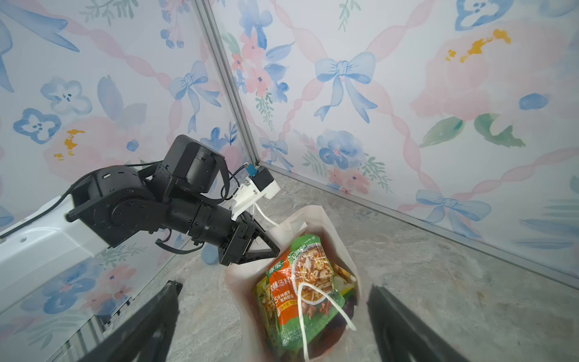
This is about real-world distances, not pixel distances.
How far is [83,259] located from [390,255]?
612mm

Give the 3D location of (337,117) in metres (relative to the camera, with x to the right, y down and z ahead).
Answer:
(0.177, -0.169, 0.567)

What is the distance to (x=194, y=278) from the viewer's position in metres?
0.61

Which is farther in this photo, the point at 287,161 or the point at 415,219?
the point at 287,161

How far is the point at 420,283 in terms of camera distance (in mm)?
479

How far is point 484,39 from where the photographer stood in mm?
323

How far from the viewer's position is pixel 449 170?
1.544 ft

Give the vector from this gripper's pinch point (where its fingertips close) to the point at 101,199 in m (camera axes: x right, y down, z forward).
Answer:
(-0.177, -0.033, 0.116)

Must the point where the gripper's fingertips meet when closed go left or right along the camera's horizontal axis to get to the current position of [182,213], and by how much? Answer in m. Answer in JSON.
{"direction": "left", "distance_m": 0.122}

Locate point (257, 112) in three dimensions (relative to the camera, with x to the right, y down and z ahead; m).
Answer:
(-0.061, -0.241, 0.758)

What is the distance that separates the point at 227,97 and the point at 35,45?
1.522 ft

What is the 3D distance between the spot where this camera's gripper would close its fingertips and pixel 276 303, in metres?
0.27

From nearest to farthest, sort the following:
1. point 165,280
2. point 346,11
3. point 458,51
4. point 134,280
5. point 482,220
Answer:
1. point 458,51
2. point 346,11
3. point 482,220
4. point 165,280
5. point 134,280

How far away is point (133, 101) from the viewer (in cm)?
52.7

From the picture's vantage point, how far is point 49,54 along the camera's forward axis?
1.299 ft

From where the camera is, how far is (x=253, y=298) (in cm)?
39.4

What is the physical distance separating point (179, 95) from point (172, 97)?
2.0 centimetres

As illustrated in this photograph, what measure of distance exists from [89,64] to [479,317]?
0.97 metres

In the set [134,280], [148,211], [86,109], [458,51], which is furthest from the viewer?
[134,280]

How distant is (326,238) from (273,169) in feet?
1.79

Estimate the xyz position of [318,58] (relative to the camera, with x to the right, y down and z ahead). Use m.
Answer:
(0.110, -0.285, 0.500)

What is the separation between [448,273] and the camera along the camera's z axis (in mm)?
480

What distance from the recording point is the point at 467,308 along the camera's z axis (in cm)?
43.0

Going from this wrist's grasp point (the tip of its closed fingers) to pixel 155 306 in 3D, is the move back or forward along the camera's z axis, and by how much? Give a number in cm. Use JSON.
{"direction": "back", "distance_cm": 2.0}

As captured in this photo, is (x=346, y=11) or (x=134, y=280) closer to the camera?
(x=346, y=11)

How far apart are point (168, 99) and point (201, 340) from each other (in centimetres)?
61.5

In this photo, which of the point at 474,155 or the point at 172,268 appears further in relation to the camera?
the point at 172,268
